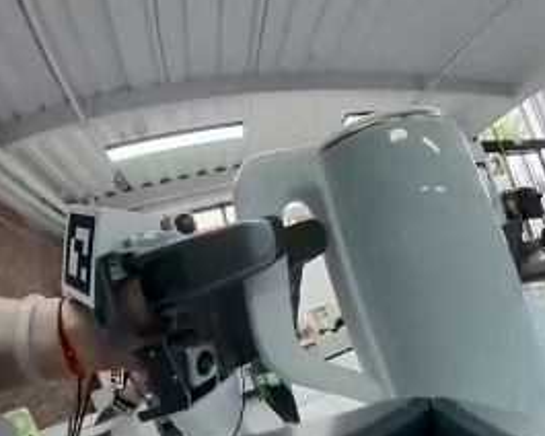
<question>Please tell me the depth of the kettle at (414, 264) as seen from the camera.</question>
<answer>Approx. 0.17m.</answer>
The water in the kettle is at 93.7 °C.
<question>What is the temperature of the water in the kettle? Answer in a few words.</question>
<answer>93.7 °C</answer>
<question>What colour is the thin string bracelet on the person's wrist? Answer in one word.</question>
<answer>Red</answer>
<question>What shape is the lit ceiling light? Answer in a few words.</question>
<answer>A long, thin rectangle</answer>
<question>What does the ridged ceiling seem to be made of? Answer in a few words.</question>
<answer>Corrugated metal sheets</answer>
